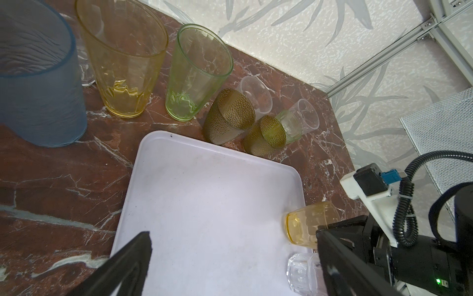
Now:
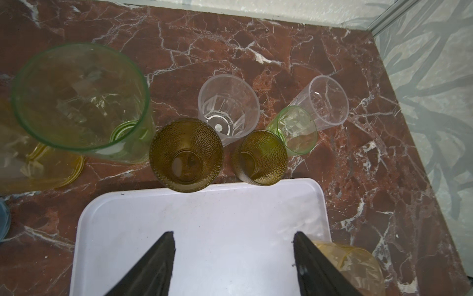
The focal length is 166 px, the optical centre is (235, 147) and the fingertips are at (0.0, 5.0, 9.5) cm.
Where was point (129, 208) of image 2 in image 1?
[172, 148]
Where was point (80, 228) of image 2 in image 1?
[139, 150]
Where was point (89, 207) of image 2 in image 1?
[147, 137]
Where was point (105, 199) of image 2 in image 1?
[157, 136]
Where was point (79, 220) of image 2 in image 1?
[140, 144]
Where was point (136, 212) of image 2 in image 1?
[177, 153]
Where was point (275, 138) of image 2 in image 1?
[279, 124]
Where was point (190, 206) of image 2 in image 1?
[214, 161]
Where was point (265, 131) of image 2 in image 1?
[273, 118]
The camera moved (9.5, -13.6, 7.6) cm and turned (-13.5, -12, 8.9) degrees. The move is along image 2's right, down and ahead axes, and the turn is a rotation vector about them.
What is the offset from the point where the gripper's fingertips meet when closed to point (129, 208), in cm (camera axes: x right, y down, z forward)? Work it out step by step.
Match in image 1: (172, 148)
Lens distortion: small
Corrected for the turn = (172, 148) rotated by (13.5, 12, -8.9) degrees = (206, 116)
Shift in y = 116 - 208 = -92 px
Pixels from centre = 116 - 147 = -31 px
Depth = (focal length × move down - pixels from centre × move ahead) / shift = (166 × (-13.6) - (-31) × 7.6) / (-92) = (-2257.6 - (-235.6)) / (-92) = -2022 / (-92) = 22.0 cm
Right of the camera ≈ -14.1 cm
Down from the camera ≈ 7.6 cm
From the fingertips = (right, down, depth) - fingertips = (-14.1, 7.6, 22.0) - (0.0, 5.0, 9.5) = (-14.1, 2.6, 12.5) cm
Between the fingers? no
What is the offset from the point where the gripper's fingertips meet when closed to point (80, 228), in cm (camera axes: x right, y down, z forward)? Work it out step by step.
Match in image 1: (139, 150)
Lens distortion: small
Corrected for the turn = (139, 150) rotated by (13.5, 12, -8.9) degrees = (179, 123)
Shift in y = 123 - 228 = -105 px
Pixels from centre = 123 - 147 = -24 px
Depth = (focal length × move down - pixels from centre × move ahead) / shift = (166 × (-13.6) - (-24) × 7.6) / (-105) = (-2257.6 - (-182.4)) / (-105) = -2075.2 / (-105) = 19.8 cm
Right of the camera ≈ -18.5 cm
Down from the camera ≈ 9.1 cm
From the fingertips = (right, down, depth) - fingertips = (-18.5, 9.1, 19.8) - (0.0, 5.0, 9.5) = (-18.5, 4.1, 10.3) cm
Between the fingers? no
